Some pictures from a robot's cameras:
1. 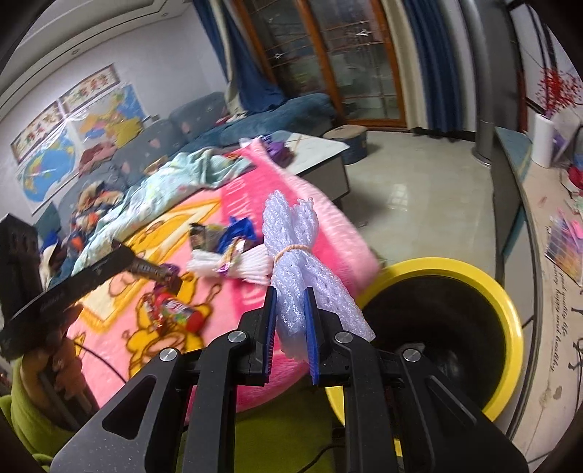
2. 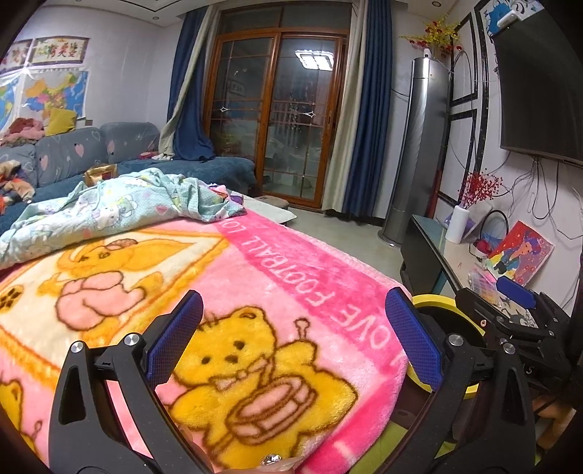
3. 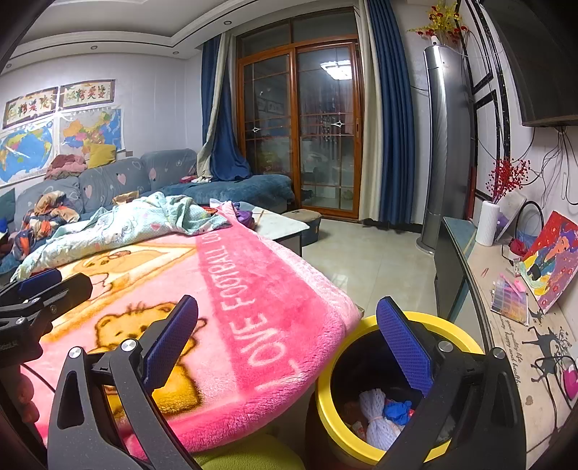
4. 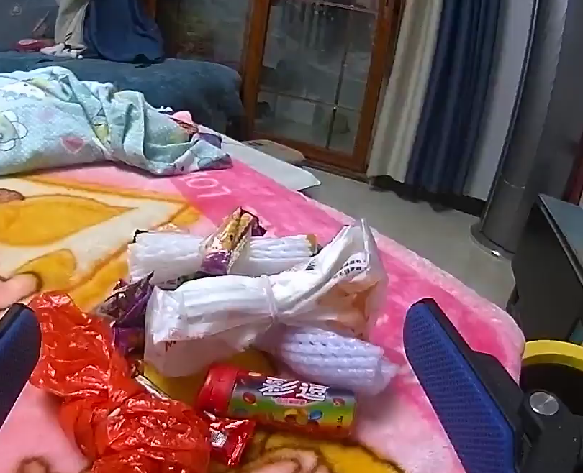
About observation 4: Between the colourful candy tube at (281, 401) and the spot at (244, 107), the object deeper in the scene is the spot at (244, 107).
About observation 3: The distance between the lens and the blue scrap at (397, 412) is 289 mm.
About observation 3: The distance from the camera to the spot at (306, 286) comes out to 354 mm.
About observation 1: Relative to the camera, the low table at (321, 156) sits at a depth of 880 mm.
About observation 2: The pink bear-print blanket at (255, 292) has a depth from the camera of 330 mm.
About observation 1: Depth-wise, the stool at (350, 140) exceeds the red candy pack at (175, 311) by 1198 mm.
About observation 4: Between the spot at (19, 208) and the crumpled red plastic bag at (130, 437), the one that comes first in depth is the crumpled red plastic bag at (130, 437).
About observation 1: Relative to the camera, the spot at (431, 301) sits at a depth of 295 mm.
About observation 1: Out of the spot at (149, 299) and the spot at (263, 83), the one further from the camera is the spot at (263, 83).
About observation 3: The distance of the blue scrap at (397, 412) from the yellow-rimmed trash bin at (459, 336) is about 194 mm.
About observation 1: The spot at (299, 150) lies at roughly 990 mm from the camera.
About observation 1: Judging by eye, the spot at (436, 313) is 301 mm from the camera.
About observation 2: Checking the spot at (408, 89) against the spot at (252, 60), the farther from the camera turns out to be the spot at (252, 60).
